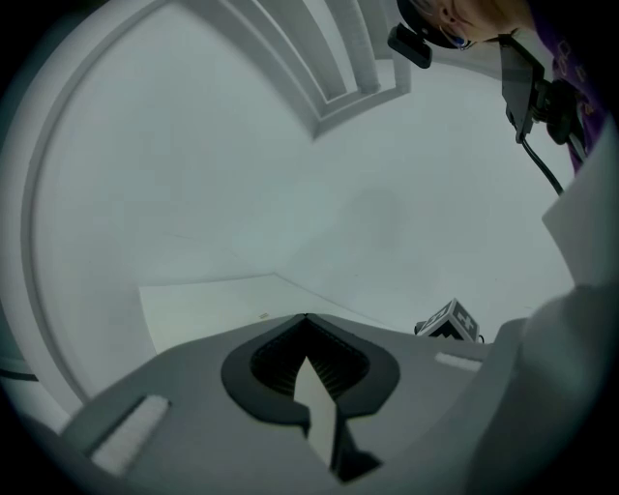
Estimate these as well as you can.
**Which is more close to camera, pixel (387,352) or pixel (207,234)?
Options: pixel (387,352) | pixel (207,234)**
pixel (387,352)

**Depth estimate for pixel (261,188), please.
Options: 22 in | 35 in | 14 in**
22 in

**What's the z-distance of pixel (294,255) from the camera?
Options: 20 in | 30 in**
30 in

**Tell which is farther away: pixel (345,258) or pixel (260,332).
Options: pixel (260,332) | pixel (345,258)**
pixel (345,258)

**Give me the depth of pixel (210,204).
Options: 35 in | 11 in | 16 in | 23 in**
16 in

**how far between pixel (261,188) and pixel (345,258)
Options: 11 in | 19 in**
19 in

